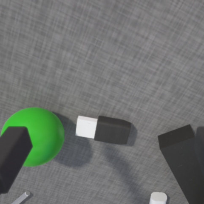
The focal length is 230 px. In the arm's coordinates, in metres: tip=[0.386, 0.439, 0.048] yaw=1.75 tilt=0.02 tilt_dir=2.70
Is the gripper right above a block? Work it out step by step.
Block: at (185, 164)
Spot straight below the gripper: (118, 83)
Error right in the image ≈ 0.054 m
Error up in the image ≈ -0.067 m
Image right, in the arm's axes = (cos(yaw), sin(yaw)) = (cos(1.75), sin(1.75)) = (-0.178, 0.984)
Image up, in the arm's axes = (-sin(yaw), cos(yaw)) = (-0.984, -0.178)
Move = error right × image right + error up × image up = 0.054 × (-0.178, 0.984) + (-0.067) × (-0.984, -0.178) = (0.056, 0.065) m
New position = tip + move = (0.386, 0.439) + (0.056, 0.065) = (0.442, 0.504) m
Distance to move = √(0.056² + 0.065²) = 0.086 m
Lined up (within 0.02 m)? 0.086 ≥ 0.02, so no
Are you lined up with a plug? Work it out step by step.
Plug: at (104, 129)
Spot straight below the gripper: (118, 83)
Error right in the image ≈ -0.012 m
Error up in the image ≈ -0.036 m
Image right, in the arm's axes = (cos(yaw), sin(yaw)) = (cos(1.75), sin(1.75)) = (-0.178, 0.984)
Image up, in the arm's axes = (-sin(yaw), cos(yaw)) = (-0.984, -0.178)
Move = error right × image right + error up × image up = -0.012 × (-0.178, 0.984) + (-0.036) × (-0.984, -0.178) = (0.038, -0.005) m
New position = tip + move = (0.386, 0.439) + (0.038, -0.005) = (0.424, 0.434) m
Distance to move = √(0.038² + (-0.005)²) = 0.038 m
Lined up (within 0.02 m)? 0.038 ≥ 0.02, so no
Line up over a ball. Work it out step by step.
Ball: at (40, 133)
Spot straight below the gripper: (118, 83)
Error right in the image ≈ -0.051 m
Error up in the image ≈ -0.020 m
Image right, in the arm's axes = (cos(yaw), sin(yaw)) = (cos(1.75), sin(1.75)) = (-0.178, 0.984)
Image up, in the arm's axes = (-sin(yaw), cos(yaw)) = (-0.984, -0.178)
Move = error right × image right + error up × image up = -0.051 × (-0.178, 0.984) + (-0.020) × (-0.984, -0.178) = (0.029, -0.047) m
New position = tip + move = (0.386, 0.439) + (0.029, -0.047) = (0.415, 0.392) m
Distance to move = √(0.029² + (-0.047)²) = 0.055 m
Already lined up (within 0.02 m)? 0.055 ≥ 0.02, so no
